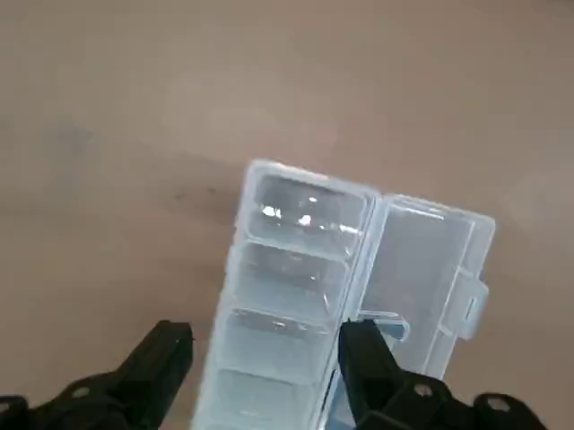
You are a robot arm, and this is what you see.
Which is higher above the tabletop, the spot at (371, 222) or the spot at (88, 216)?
spot at (371, 222)

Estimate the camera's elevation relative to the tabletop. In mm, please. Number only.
365

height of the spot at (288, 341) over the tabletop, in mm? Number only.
35

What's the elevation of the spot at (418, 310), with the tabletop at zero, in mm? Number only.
17

